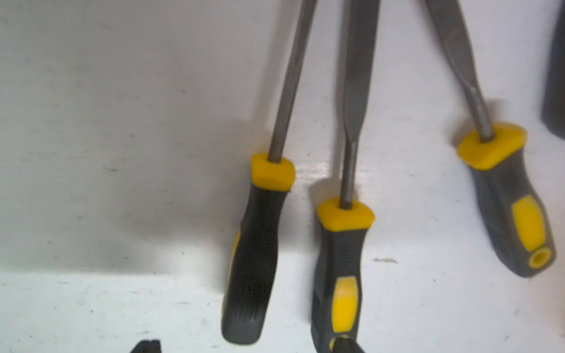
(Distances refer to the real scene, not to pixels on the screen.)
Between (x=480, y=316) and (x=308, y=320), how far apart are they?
0.260ft

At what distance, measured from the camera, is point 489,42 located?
99mm

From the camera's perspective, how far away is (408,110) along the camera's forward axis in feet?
0.338

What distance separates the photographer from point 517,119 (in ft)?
0.369

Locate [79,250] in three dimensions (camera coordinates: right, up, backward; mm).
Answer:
(-67, -23, -101)

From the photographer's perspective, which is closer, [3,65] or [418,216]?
[3,65]

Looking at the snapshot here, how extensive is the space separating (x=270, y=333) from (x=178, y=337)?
37 mm

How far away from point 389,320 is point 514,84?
96mm

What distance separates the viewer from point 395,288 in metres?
0.137

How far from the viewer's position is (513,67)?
104 mm

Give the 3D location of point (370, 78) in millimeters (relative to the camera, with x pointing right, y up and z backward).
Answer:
(24, 26, -93)

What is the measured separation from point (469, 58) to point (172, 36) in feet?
0.271

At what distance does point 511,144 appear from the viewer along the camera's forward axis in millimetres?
101

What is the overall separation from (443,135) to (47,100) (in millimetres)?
117

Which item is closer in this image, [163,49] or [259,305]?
[163,49]

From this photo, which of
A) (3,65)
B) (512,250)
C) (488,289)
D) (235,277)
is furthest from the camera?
(488,289)

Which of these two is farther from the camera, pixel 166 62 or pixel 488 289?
pixel 488 289

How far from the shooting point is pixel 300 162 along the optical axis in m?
0.103

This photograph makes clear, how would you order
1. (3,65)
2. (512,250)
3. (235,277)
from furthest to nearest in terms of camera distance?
(512,250) > (235,277) > (3,65)

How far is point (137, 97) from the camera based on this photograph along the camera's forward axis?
0.277 ft

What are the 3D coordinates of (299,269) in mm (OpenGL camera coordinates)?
(5, -32, -123)

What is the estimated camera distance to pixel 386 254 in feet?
0.419

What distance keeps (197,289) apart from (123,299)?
0.027m
